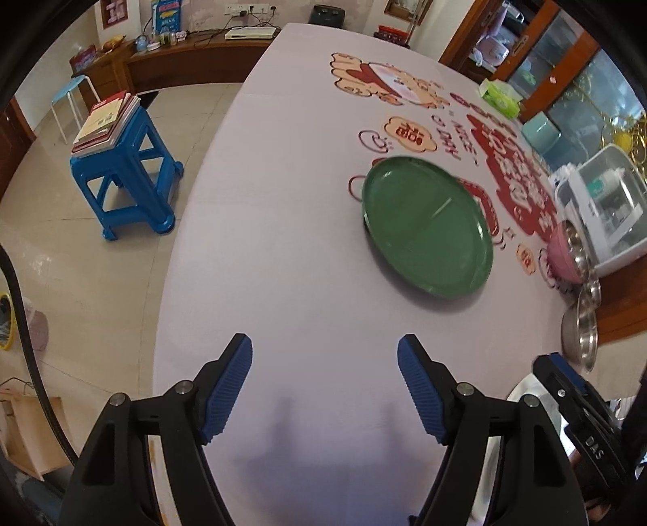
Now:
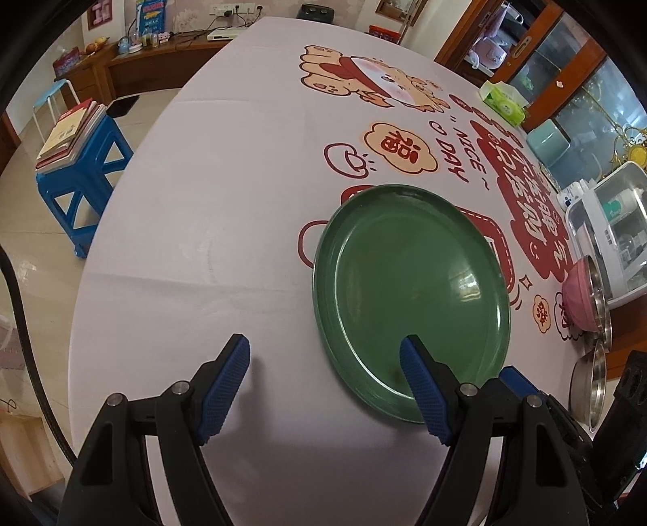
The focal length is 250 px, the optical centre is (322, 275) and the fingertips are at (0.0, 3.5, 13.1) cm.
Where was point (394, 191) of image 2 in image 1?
[406, 158]
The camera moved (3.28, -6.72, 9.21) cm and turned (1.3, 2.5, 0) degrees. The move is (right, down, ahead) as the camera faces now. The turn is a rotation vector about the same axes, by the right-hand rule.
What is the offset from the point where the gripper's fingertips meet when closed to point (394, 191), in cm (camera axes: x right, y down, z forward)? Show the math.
Same point in image 1: (406, 158)
Lens distortion: too large to triangulate
Depth ~ 17.9 cm
Right of the camera ~ 5.6 cm
Down from the camera ~ -6.5 cm
From the fingertips = (right, down, depth) - fingertips = (5.6, -6.5, 17.9) - (0.0, 3.5, 13.1) = (5.6, -10.0, 4.8) cm
Is that point where the fingertips would close? no
